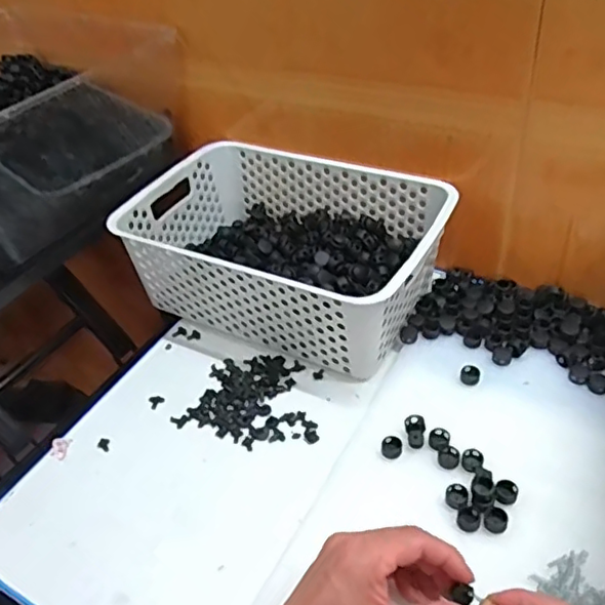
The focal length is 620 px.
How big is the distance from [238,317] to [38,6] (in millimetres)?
487

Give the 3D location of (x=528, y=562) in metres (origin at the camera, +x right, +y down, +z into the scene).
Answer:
(0.159, 0.182, 0.437)

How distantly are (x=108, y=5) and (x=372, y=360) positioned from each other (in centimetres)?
50.9

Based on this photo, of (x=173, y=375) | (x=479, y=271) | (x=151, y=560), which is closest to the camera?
(x=151, y=560)

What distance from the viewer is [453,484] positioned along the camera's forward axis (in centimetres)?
48.1

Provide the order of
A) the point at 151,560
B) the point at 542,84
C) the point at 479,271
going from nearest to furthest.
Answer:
the point at 151,560 < the point at 542,84 < the point at 479,271

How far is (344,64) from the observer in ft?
2.13

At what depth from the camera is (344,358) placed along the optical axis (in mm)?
573

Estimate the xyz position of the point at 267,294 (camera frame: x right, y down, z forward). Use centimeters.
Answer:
(-3.2, -0.7, 56.7)

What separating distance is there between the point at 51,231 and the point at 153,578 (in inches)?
14.13

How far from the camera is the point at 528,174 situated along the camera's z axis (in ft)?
1.95

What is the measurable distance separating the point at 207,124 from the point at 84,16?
186mm

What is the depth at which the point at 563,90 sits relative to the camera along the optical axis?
0.53 metres

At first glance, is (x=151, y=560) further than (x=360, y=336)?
No

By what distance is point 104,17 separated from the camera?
2.399 feet

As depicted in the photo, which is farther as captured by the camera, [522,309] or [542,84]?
[522,309]

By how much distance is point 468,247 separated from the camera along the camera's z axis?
0.68 m

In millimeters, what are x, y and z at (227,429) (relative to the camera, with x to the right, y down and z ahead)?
(-68, 114, 561)

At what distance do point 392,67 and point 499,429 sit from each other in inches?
14.35

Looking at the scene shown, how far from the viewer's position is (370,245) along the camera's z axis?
26.07 inches

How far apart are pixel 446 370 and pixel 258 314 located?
0.606 ft

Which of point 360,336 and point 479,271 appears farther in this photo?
point 479,271

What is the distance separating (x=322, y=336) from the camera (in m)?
0.57
